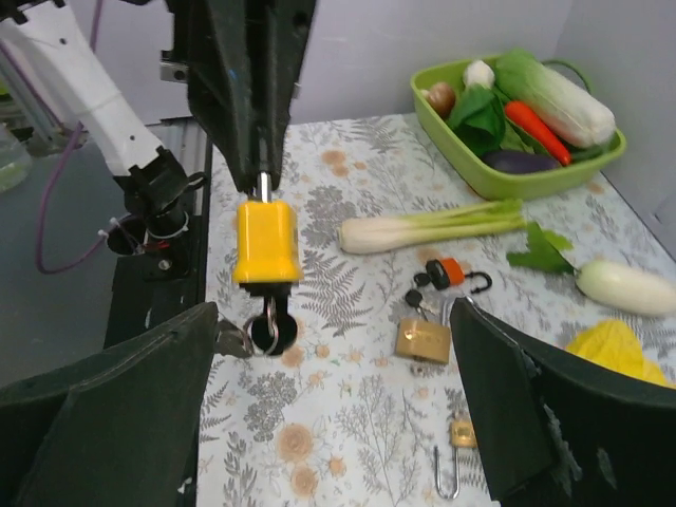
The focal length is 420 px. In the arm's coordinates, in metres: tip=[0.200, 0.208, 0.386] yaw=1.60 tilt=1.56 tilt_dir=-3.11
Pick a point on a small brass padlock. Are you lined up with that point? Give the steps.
Small brass padlock: pixel (420, 338)
Spot straight below the gripper: (332, 499)
Offset right in the image ≈ 0.109 m
Offset up in the image ≈ 0.179 m
Image right, in the arm's axes = (cos(yaw), sin(yaw)) = (cos(1.60), sin(1.60)) = (-0.029, 1.000)
Image up, in the arm's axes = (-sin(yaw), cos(yaw)) = (-1.000, -0.029)
Move = offset right × image right + offset up × image up = 0.109 × (-0.029, 1.000) + 0.179 × (-1.000, -0.029) = (-0.182, 0.104) m
New position = tip + move = (0.200, 0.208) + (-0.182, 0.104) = (0.018, 0.312) m
Length of the move = √((-0.182)² + 0.104²) = 0.210 m
Lined up (within 0.02 m)? 0.210 ≥ 0.02, so no
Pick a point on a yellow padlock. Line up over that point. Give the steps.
Yellow padlock: pixel (266, 224)
Spot straight below the gripper: (332, 499)
Offset right in the image ≈ -0.029 m
Offset up in the image ≈ 0.039 m
Image right, in the arm's axes = (cos(yaw), sin(yaw)) = (cos(1.60), sin(1.60)) = (-0.029, 1.000)
Image up, in the arm's axes = (-sin(yaw), cos(yaw)) = (-1.000, -0.029)
Move = offset right × image right + offset up × image up = -0.029 × (-0.029, 1.000) + 0.039 × (-1.000, -0.029) = (-0.038, -0.030) m
New position = tip + move = (0.200, 0.208) + (-0.038, -0.030) = (0.162, 0.178) m
Length of the move = √((-0.038)² + (-0.030)²) = 0.048 m
Lined up to begin with (within 0.02 m)? 0.048 ≥ 0.02, so no
